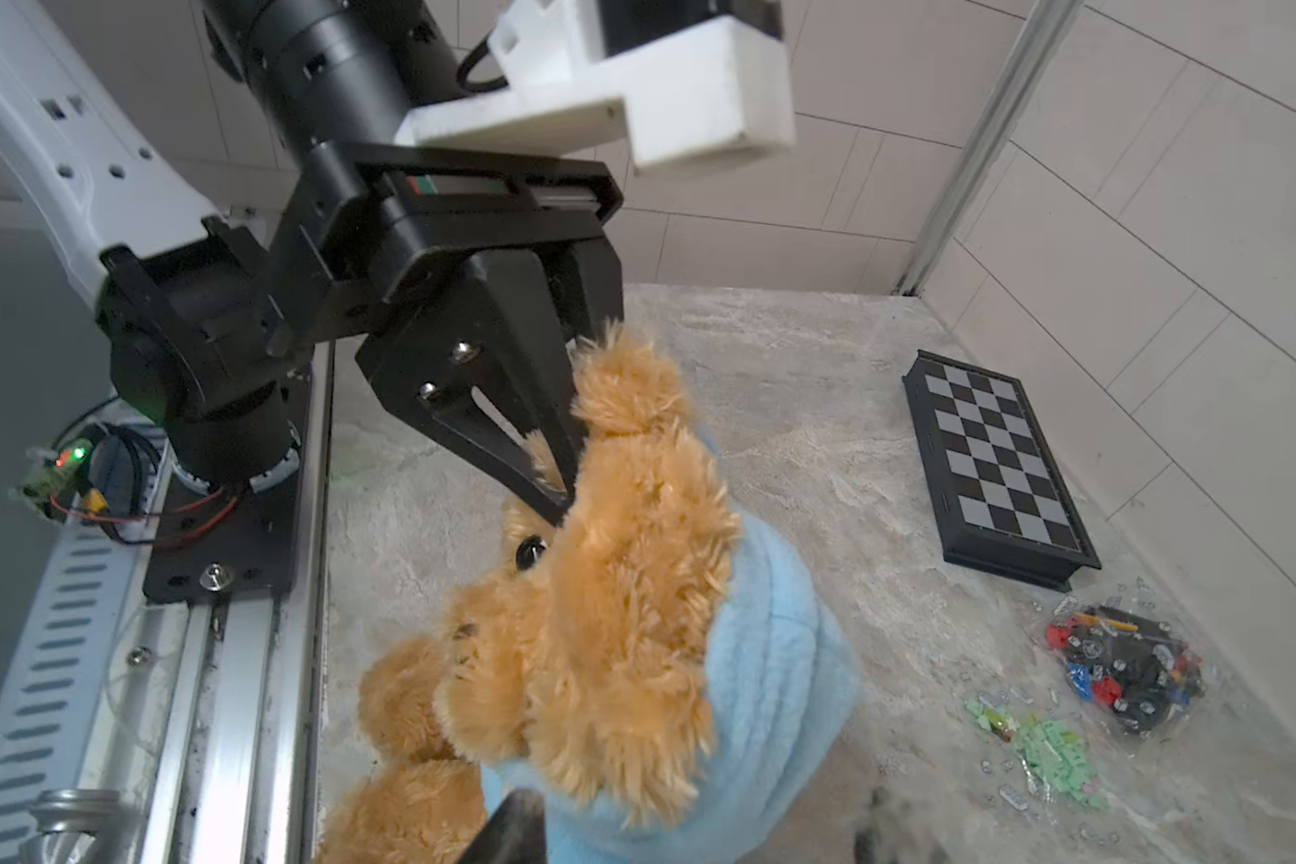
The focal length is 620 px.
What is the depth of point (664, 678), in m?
0.140
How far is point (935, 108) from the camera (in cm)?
74.2
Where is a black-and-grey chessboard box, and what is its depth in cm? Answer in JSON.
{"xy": [1011, 530], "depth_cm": 53.1}
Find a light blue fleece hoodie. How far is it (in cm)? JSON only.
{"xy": [761, 645], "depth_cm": 14.6}
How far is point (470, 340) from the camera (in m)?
0.165
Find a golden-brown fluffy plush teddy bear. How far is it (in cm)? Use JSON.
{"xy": [639, 675], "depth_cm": 14.0}
